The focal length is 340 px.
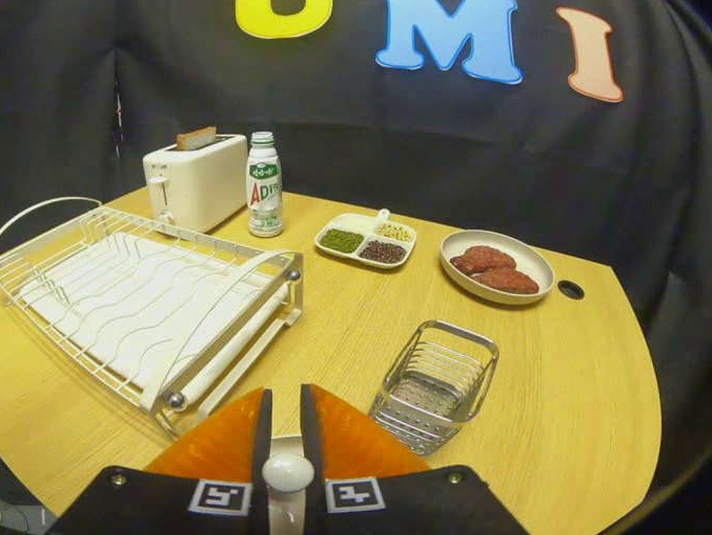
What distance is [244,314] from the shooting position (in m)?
0.286

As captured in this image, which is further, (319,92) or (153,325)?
(319,92)

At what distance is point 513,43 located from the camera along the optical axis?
57.1 cm

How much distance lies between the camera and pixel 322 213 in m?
0.700

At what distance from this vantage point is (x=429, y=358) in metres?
0.331

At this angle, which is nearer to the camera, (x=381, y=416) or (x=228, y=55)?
(x=381, y=416)

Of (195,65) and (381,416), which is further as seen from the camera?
(195,65)

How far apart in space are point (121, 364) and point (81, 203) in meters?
0.850

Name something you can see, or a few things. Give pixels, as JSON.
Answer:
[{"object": "empty steel wire basket", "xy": [434, 383]}]

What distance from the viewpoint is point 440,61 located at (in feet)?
2.097

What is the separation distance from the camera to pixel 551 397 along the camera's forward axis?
322 millimetres

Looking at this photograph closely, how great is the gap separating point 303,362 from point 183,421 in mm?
144

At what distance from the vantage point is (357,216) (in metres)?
0.666

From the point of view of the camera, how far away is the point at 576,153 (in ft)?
2.245

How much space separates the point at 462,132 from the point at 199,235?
64.2 centimetres

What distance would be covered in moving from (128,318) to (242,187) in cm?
38.6

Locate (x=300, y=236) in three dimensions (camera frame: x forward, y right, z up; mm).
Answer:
(602, -98, 63)

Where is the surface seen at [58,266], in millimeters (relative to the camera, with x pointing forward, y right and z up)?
(416, -489, -4)
